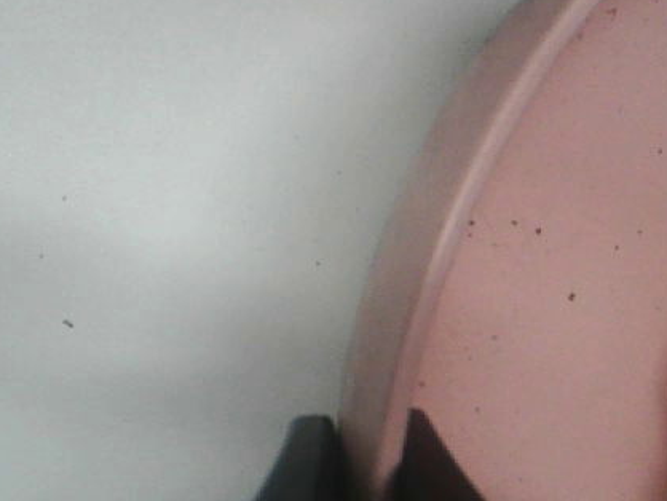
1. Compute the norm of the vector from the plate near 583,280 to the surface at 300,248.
6.5 centimeters
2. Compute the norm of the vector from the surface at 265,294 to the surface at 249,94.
4.4 centimeters
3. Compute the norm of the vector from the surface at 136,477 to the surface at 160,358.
2.7 centimeters
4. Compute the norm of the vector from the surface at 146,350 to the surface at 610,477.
9.8 centimeters
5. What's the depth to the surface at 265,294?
18.1 centimeters
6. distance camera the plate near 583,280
14.9 centimeters
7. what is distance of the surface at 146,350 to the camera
16.8 centimeters
